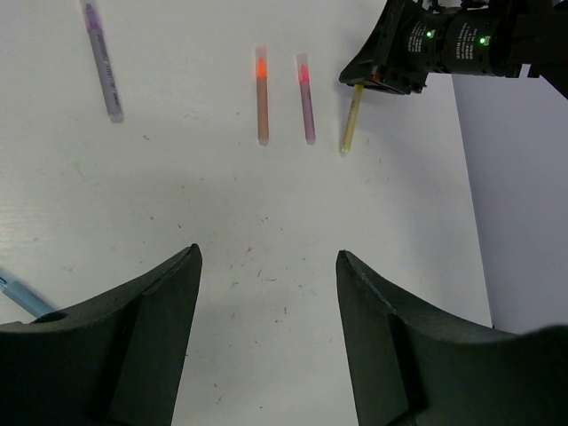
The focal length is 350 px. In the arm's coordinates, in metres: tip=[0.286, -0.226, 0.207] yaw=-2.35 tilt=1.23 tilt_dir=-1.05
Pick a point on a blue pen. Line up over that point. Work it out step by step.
Blue pen: pixel (21, 297)
Where the gripper would land: (141, 279)
Error right in the image ≈ -0.082 m
Error up in the image ≈ -0.018 m
Image right, in the arm's axes = (cos(yaw), sin(yaw)) = (cos(-2.35), sin(-2.35)) = (-0.703, -0.711)
Image up, in the arm's axes = (-sin(yaw), cos(yaw)) = (0.711, -0.703)
Move = error right × image right + error up × image up = -0.082 × (-0.703, -0.711) + (-0.018) × (0.711, -0.703) = (0.045, 0.071) m
Target = tip + move = (0.286, -0.226) + (0.045, 0.071) = (0.331, -0.155) m
Distance to move = √(0.045² + 0.071²) = 0.084 m
Lined up to begin with (within 0.02 m)? 0.084 ≥ 0.02, so no
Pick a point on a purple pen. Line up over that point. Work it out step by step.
Purple pen: pixel (102, 64)
Where the gripper would land: (141, 279)
Error right in the image ≈ -0.058 m
Error up in the image ≈ 0.183 m
Image right, in the arm's axes = (cos(yaw), sin(yaw)) = (cos(-2.35), sin(-2.35)) = (-0.703, -0.711)
Image up, in the arm's axes = (-sin(yaw), cos(yaw)) = (0.711, -0.703)
Move = error right × image right + error up × image up = -0.058 × (-0.703, -0.711) + 0.183 × (0.711, -0.703) = (0.171, -0.087) m
Target = tip + move = (0.286, -0.226) + (0.171, -0.087) = (0.457, -0.313) m
Distance to move = √(0.171² + (-0.087)²) = 0.192 m
Lined up to begin with (within 0.02 m)? 0.192 ≥ 0.02, so no
